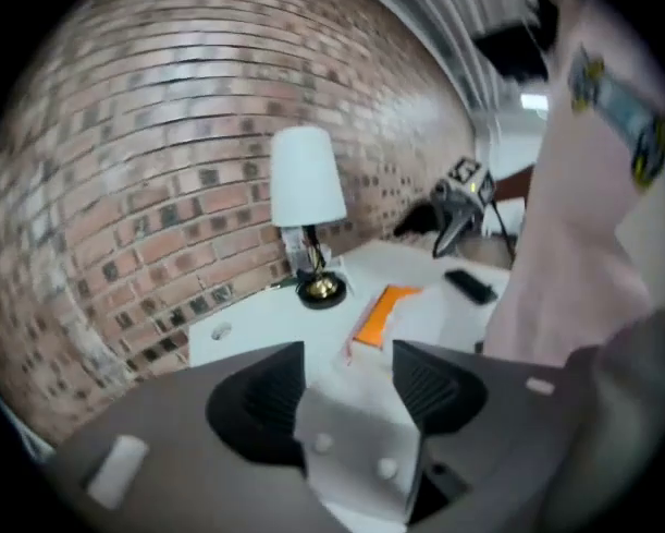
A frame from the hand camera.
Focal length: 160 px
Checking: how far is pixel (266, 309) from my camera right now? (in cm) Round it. about 41cm
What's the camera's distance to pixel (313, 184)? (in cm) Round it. about 27cm
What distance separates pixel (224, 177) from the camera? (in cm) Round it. about 35cm
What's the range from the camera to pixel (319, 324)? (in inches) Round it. about 14in
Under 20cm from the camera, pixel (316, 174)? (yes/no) no
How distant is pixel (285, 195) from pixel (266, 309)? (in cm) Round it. about 29cm
